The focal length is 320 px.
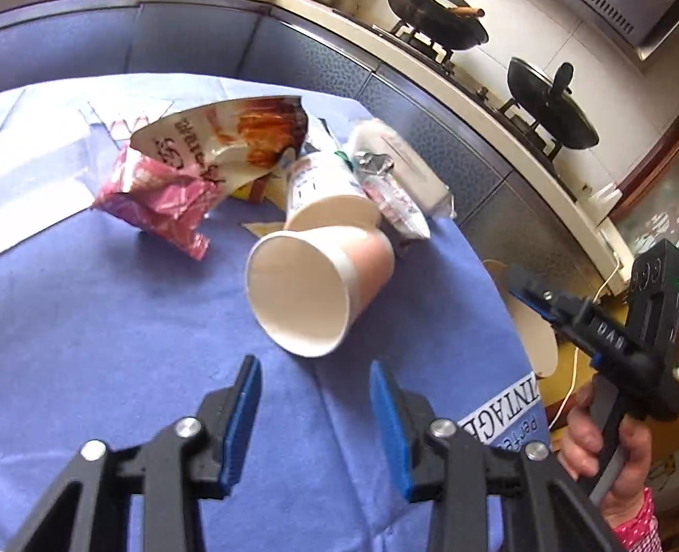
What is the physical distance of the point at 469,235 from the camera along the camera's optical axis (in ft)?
2.30

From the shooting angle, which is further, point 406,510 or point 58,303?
point 406,510

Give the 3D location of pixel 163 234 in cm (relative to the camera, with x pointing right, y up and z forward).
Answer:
(-10.3, 2.6, 17.1)

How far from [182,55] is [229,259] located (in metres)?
0.72

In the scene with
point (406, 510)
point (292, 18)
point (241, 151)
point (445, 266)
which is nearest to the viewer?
point (406, 510)

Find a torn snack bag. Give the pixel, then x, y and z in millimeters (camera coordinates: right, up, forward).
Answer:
(215, 153), at (-82, 84, 198)

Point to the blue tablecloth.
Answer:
[99,380]

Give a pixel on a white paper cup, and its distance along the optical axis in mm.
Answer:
(310,287), 169 mm

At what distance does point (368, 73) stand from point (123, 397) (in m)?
0.75

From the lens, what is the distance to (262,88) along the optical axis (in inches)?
14.47

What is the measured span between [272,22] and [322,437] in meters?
0.93

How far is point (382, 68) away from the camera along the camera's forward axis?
2.023 feet

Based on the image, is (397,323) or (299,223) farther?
(397,323)

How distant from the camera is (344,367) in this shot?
0.21 metres

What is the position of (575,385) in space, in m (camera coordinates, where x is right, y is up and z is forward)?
(0.490, -0.214, 0.509)

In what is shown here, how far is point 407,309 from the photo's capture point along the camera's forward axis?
26.3 cm

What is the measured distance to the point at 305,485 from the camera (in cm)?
15.1

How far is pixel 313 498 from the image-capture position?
14.8cm

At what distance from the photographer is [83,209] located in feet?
0.55

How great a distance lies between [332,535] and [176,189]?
222mm
